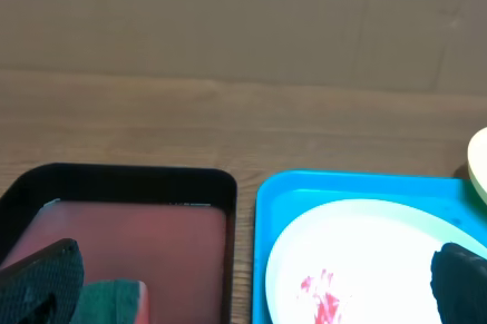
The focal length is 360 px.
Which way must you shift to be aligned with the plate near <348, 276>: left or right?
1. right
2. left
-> 1
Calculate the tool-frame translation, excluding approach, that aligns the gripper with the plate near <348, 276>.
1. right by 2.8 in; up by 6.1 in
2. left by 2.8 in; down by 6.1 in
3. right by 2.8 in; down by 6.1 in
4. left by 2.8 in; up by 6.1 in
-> 3
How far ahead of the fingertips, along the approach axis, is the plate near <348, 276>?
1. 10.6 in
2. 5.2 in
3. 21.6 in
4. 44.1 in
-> 2
